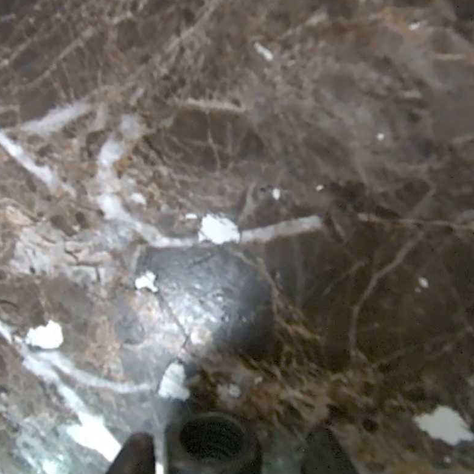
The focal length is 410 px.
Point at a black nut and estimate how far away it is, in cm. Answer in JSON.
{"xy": [212, 446], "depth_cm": 9.3}
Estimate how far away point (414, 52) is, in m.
0.081
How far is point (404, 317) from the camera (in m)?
0.088
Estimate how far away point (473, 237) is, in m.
0.083
